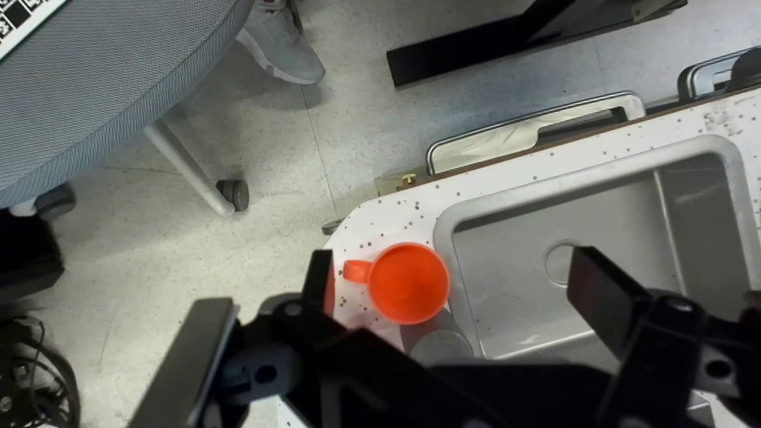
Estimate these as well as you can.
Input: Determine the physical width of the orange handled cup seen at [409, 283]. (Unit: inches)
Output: Roughly 2.3 in
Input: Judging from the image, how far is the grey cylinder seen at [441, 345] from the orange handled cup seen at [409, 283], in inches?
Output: Roughly 1.9 in
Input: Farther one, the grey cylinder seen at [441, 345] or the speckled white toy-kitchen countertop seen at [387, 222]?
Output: The speckled white toy-kitchen countertop
